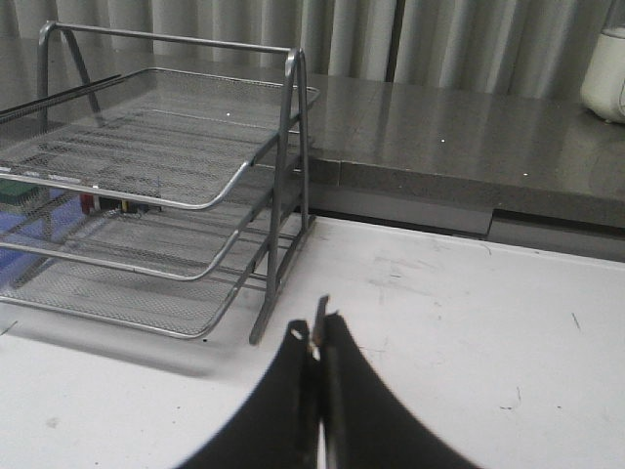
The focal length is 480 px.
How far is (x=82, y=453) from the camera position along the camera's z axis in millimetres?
367

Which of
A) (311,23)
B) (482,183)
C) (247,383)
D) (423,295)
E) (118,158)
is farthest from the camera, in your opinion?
(311,23)

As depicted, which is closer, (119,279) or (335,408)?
(335,408)

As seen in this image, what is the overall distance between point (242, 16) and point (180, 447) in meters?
1.151

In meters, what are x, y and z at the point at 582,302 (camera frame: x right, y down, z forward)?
(0.331, 0.096, 0.588)

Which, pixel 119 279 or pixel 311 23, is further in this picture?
pixel 311 23

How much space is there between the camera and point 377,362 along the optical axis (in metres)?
0.476

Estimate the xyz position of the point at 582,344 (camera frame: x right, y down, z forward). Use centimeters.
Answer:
(29.3, 13.0, 52.0)

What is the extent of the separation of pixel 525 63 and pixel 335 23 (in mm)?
508

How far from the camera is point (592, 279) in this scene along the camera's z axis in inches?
24.96

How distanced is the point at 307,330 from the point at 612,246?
2.329ft

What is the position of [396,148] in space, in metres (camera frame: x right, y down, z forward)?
(0.137, -0.118, 0.755)

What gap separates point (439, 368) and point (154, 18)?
1179 millimetres

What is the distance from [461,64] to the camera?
126.5 cm

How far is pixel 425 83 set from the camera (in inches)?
52.40

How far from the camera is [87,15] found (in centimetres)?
131.6

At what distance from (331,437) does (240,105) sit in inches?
24.71

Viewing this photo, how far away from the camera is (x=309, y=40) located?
1269 mm

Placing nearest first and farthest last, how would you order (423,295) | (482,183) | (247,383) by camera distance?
(247,383) → (423,295) → (482,183)

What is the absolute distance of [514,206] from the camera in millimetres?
667

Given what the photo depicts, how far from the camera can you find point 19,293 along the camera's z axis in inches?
20.67

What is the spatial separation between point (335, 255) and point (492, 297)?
0.661 ft

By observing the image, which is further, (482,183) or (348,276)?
(482,183)
